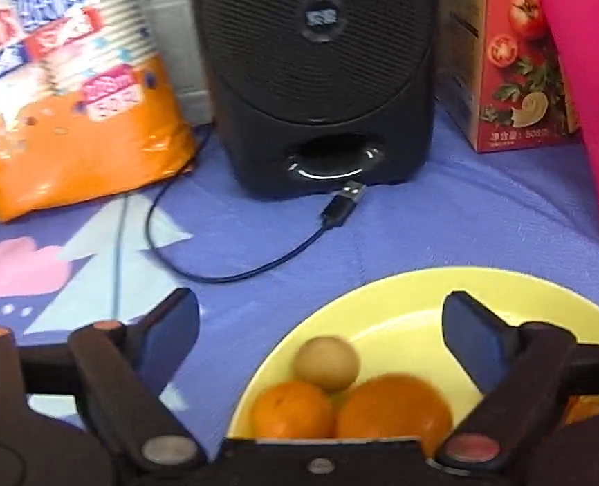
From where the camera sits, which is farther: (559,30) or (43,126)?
(43,126)

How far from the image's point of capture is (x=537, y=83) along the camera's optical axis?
0.927 ft

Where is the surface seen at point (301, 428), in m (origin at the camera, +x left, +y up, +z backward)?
(0.000, -0.068, -0.180)

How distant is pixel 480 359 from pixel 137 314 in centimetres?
18.4

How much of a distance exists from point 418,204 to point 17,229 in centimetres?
25.5

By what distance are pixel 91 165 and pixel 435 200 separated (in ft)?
0.679

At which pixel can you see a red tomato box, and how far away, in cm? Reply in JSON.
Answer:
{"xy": [507, 63], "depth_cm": 27.4}

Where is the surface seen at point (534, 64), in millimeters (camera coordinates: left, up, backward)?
(-142, 105, -275)

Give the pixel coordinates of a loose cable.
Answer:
(232, 278)

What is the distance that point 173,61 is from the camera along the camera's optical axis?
360 millimetres

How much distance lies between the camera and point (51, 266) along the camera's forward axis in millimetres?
279

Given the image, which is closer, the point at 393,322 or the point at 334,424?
the point at 334,424

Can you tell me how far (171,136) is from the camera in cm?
31.1

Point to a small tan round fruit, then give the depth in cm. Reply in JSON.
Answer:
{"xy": [326, 360], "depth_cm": 20.8}

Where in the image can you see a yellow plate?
(445, 292)

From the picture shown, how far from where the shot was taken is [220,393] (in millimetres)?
219

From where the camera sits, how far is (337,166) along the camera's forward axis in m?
0.297

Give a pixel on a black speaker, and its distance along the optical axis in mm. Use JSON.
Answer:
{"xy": [314, 7], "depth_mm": 229}

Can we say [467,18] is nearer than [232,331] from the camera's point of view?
No

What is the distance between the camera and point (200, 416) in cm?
21.0

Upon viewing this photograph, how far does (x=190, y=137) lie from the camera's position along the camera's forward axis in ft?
1.081

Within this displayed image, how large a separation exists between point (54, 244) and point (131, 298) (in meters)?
0.076
